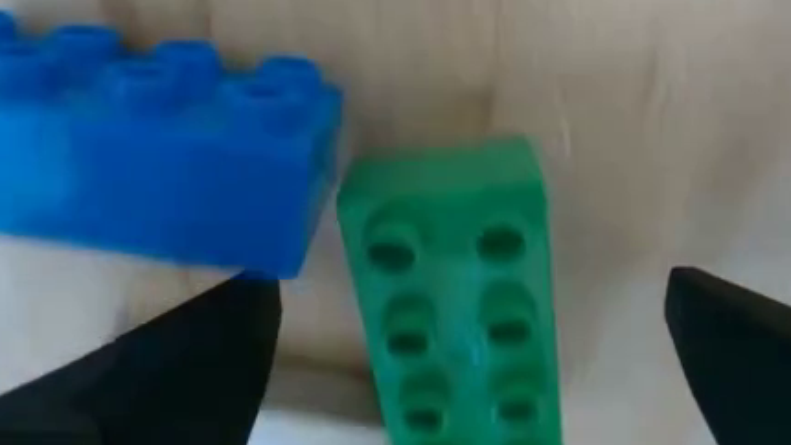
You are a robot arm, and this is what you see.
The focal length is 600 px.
(1) In the left-right direction, how far is the blue block from the fingers? Give it in centimeters. Return JSON. Count left as positive.
Solution: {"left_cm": 5.8}
(2) wrist camera: gripper needs up or down to point at the blue block? Return JSON.
Solution: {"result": "up"}
